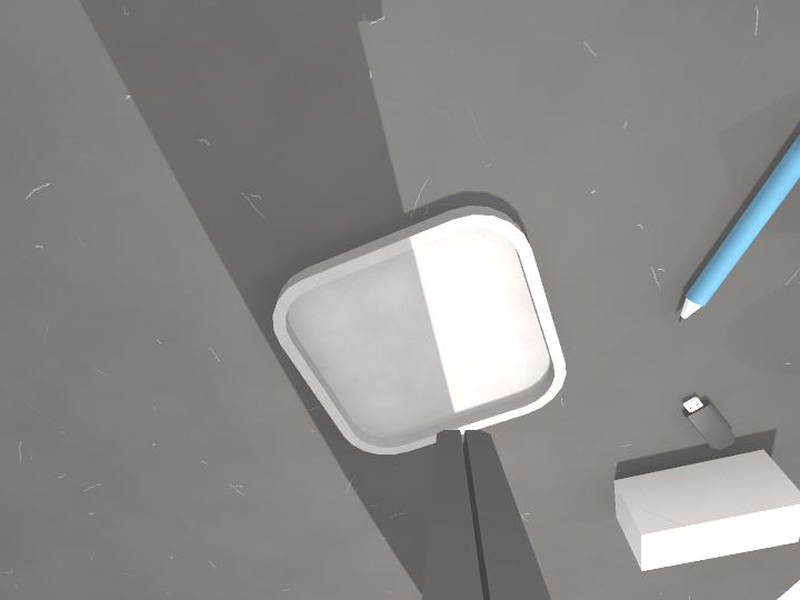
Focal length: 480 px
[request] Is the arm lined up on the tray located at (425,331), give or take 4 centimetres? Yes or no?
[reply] No
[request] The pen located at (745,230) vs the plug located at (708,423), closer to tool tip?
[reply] The pen
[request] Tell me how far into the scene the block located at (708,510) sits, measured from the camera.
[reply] 27.3 centimetres
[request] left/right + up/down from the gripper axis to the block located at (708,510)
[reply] 16.1 centimetres right; 16.4 centimetres down
